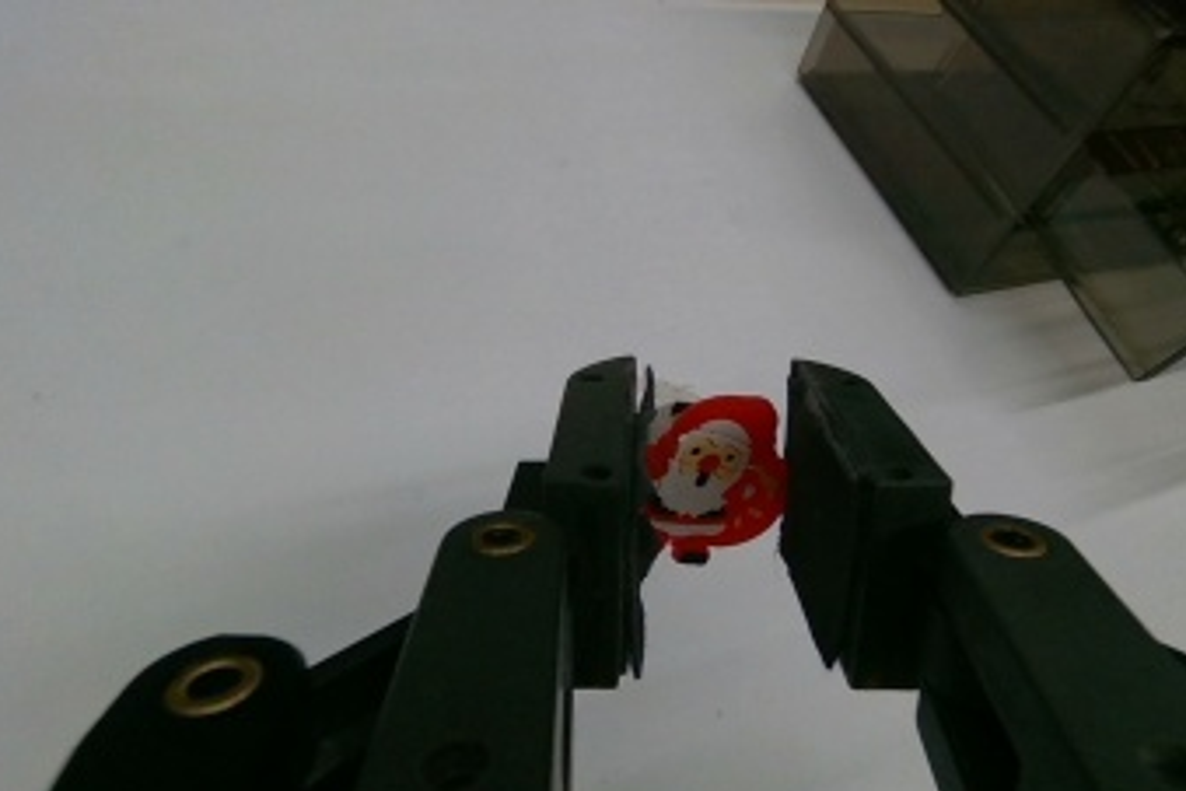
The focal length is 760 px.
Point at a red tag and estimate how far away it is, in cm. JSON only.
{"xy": [715, 463], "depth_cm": 10.2}
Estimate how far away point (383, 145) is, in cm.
24.7
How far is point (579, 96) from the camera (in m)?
0.29
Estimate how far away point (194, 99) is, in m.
0.23
